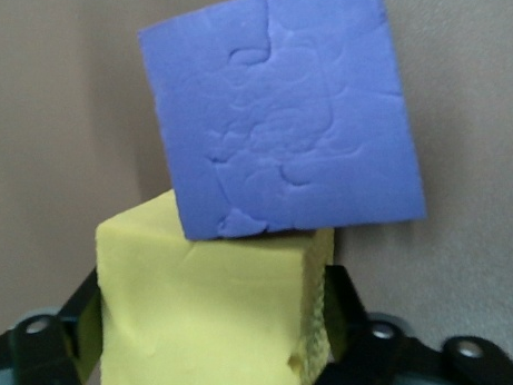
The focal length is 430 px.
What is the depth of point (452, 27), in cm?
14.3
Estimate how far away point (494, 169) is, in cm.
14.4
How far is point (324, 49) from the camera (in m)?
0.101
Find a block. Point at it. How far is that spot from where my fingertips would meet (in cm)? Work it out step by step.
Where the fingertips would meet: at (222, 293), depth ≈ 16.4 cm
Block: at (219, 315), depth ≈ 11.8 cm
Ahead = object depth - fingertip depth = 11.8 - 16.4 = -4.6 cm
Right of the fingertips ≈ 0.2 cm
Down from the fingertips ≈ -1.1 cm
Distance = √(ahead² + right² + down²) = √((-4.6)² + 0.2² + (-1.1)²) = 4.7 cm
